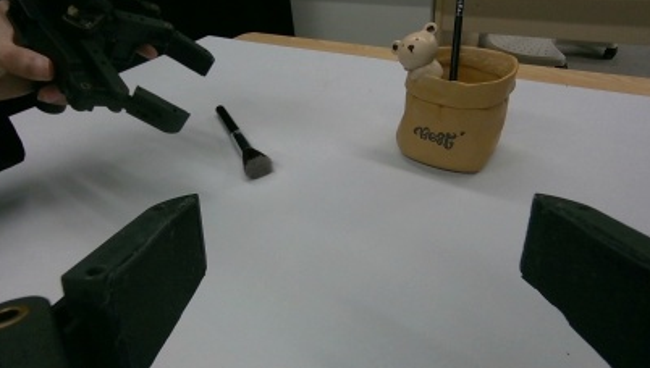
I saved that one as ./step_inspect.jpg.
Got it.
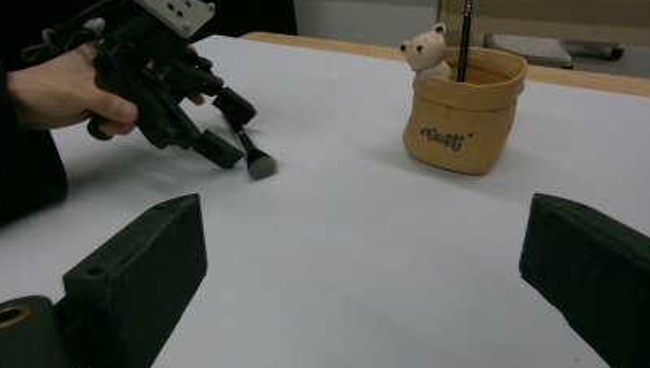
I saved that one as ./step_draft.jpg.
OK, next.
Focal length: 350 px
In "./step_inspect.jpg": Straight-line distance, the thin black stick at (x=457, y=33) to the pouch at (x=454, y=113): 7.6 cm.
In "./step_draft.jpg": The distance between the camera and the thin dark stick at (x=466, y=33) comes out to 27.1 cm.
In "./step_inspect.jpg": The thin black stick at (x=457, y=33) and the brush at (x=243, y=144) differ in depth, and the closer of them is the thin black stick.
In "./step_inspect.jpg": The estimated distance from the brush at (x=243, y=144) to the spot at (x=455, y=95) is 19.2 cm.
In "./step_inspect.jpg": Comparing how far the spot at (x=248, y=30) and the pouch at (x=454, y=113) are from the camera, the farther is the spot at (x=248, y=30).
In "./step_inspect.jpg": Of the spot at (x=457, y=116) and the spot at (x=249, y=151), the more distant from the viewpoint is the spot at (x=249, y=151).
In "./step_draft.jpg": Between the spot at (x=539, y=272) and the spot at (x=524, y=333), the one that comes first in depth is the spot at (x=539, y=272).
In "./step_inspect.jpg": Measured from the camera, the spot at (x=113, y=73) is 24.4 cm away.
